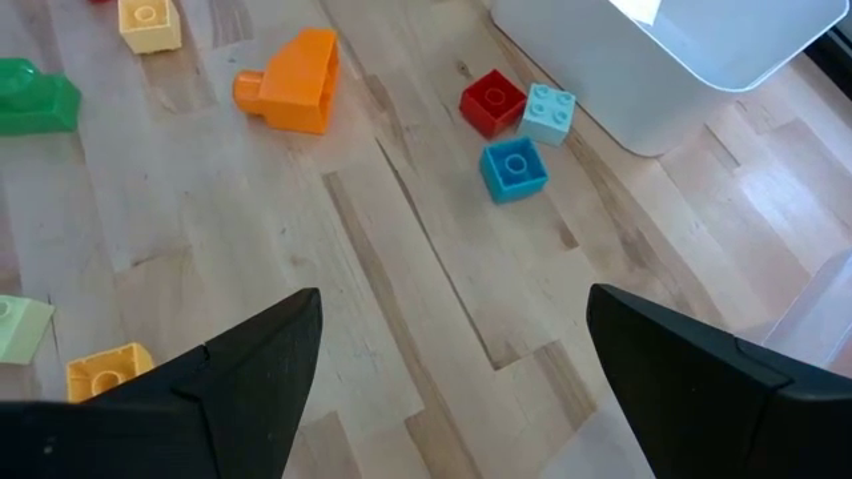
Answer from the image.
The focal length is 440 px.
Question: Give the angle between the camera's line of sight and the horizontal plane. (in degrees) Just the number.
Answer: 69

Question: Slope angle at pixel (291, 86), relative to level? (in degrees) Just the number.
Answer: 0

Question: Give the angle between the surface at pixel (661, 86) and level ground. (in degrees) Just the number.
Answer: 84

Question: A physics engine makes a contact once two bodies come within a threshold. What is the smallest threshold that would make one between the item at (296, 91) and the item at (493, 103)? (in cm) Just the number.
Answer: 8.3

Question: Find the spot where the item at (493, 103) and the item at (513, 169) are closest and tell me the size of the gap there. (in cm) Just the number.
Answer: 1.3

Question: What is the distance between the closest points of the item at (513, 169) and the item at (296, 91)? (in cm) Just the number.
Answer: 10.1

